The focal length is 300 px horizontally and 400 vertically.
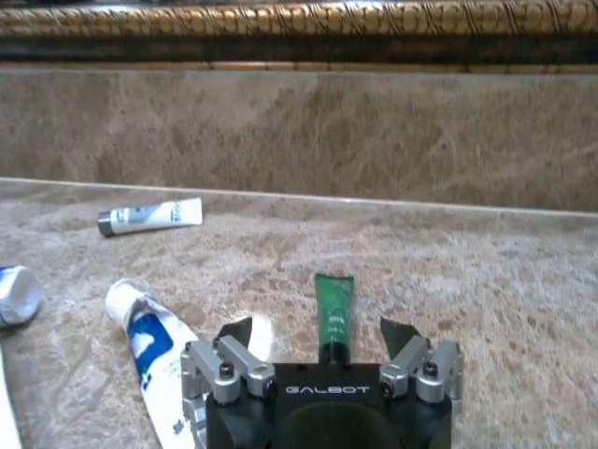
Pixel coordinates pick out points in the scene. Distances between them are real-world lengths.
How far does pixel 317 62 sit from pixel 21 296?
1.101 feet

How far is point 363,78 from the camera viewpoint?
354 mm

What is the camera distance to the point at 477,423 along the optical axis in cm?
20.2

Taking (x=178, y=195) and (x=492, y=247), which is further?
(x=178, y=195)

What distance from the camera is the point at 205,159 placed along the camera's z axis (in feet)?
1.37

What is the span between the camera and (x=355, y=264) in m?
0.32

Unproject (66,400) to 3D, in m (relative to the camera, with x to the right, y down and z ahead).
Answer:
(-0.170, 0.091, 0.217)

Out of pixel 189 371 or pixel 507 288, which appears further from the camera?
pixel 507 288

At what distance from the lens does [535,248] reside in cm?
33.0

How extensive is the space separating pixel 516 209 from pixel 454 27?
189 millimetres

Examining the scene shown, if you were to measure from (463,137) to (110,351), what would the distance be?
0.40 m

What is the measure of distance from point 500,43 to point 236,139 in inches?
12.29

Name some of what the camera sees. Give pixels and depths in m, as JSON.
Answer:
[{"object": "tabletop", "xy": [486, 282], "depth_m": 0.297}, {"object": "green tube", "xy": [334, 313], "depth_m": 0.241}, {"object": "small white tube", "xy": [150, 215], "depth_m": 0.363}]

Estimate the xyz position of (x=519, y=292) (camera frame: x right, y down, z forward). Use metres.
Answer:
(0.205, 0.043, 0.285)

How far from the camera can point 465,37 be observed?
319mm

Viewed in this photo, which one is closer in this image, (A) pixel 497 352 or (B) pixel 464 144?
(A) pixel 497 352

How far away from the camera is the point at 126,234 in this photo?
0.36 metres

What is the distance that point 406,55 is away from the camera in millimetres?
338
